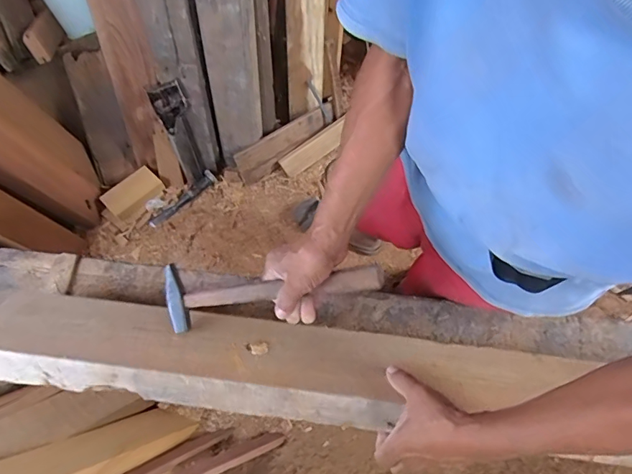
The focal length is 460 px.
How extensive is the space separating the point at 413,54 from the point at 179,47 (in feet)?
2.831

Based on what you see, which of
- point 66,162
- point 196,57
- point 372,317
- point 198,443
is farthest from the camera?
point 66,162

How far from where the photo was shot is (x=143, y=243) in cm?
130.4

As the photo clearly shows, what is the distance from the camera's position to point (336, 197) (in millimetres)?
524

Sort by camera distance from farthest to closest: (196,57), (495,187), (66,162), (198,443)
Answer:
1. (66,162)
2. (196,57)
3. (198,443)
4. (495,187)

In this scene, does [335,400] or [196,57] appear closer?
[335,400]

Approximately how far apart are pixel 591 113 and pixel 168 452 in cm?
101.5

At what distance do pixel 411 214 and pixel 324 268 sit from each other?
250 millimetres

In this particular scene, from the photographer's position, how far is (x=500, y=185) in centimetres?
38.0

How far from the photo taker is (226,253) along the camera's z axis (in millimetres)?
1323

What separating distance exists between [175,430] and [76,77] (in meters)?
0.951

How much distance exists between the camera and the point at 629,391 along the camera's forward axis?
400 mm

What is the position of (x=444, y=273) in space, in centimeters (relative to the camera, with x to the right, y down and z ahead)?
(19.5, 5.6, 70.0)

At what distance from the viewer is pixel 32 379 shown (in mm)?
582

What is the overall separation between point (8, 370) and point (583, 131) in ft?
2.175

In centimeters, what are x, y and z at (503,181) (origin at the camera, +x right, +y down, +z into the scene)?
(15.2, -4.5, 37.3)

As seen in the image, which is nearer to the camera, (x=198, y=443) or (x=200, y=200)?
(x=198, y=443)

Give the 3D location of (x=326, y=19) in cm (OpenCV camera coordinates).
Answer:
(2.8, -58.1, 123.1)

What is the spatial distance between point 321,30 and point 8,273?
0.940 meters

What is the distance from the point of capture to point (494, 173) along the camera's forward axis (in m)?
0.376

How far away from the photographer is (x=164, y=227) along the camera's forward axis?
1326 millimetres

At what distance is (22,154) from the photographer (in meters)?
1.109

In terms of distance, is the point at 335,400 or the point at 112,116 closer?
the point at 335,400
